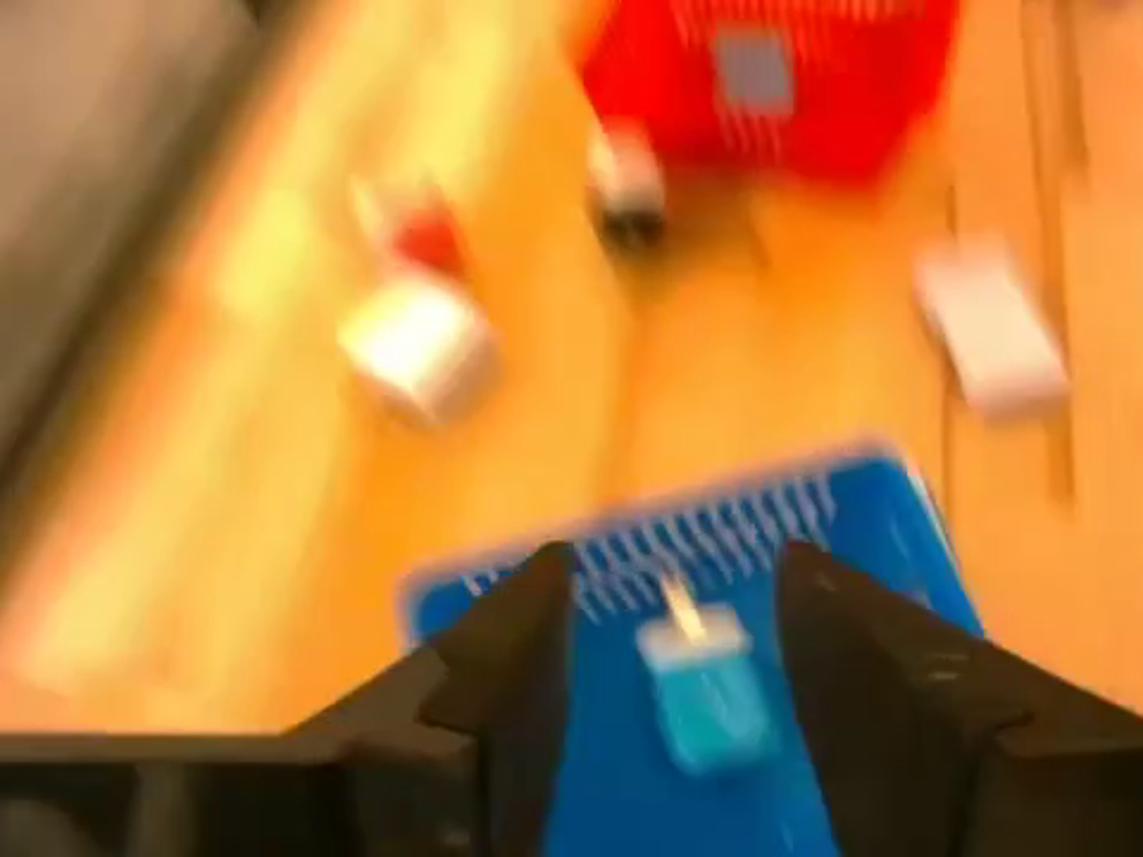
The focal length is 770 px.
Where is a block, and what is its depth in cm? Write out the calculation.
Position in the image: (979, 313)
Opposite edges: (946, 348), (1032, 307)
Size in the image = √((1032 - 946)² + (348 - 307)²) = 95 px
Real size ≈ 3.7 cm
Depth = focal length · real size / size in the image = 770 · 3.7 / 95 = 30.0 cm
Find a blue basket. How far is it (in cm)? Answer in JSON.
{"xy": [848, 503], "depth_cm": 24.2}
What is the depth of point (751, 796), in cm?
24.4
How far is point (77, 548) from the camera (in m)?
0.306
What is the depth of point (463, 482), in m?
0.305
